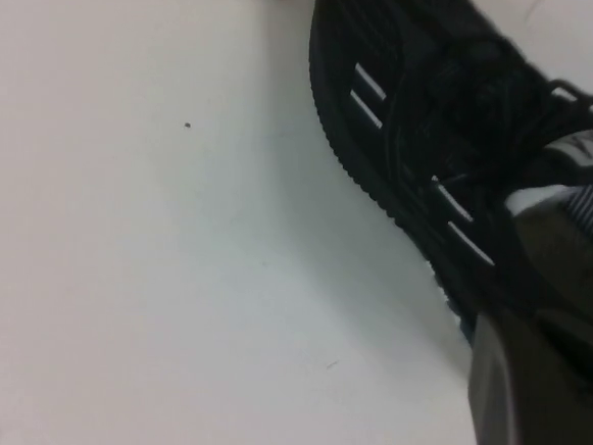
Query: What is the depth value of the point at <247, 311>?
Result: 308mm.
Query: Quick one: depth of the point at <175, 136>?
Result: 323mm.
Query: If you stretched a string from the point at <362, 15> straight to the point at <441, 76>, how long would it be?
Result: 54mm.
Query: The point at <441, 76> vs the point at <326, 210>: is the first one farther from the camera? (Y/N)
Result: N.
